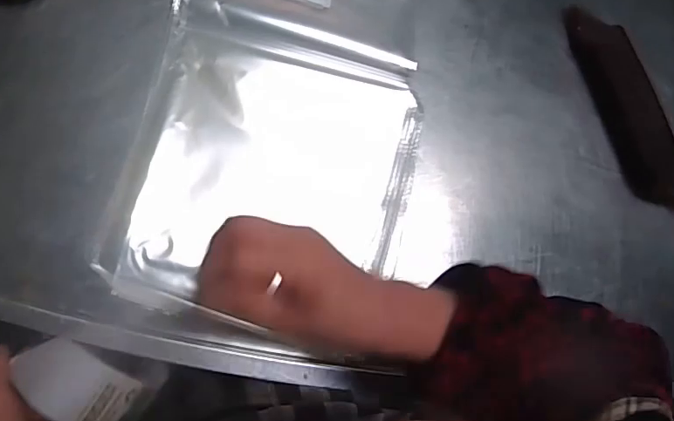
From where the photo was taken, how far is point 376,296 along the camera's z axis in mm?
329

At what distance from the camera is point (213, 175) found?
19.62 inches

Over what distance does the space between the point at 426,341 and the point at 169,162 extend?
0.30 meters

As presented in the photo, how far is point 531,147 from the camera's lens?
1.972ft

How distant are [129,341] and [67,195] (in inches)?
6.17

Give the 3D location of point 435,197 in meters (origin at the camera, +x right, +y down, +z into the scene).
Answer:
(0.103, -0.012, 0.552)

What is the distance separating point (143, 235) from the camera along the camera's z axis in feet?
1.55

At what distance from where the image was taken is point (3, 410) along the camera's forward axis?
337mm

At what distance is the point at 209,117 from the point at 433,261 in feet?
0.88

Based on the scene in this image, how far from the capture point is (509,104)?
60.2cm

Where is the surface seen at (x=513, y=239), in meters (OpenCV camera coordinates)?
(0.199, 0.035, 0.575)

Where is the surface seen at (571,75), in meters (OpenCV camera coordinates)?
(0.316, -0.160, 0.637)

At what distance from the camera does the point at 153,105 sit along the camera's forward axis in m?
0.50

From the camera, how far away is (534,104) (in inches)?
24.16

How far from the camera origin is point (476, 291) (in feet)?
1.09

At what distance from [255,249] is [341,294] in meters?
0.06
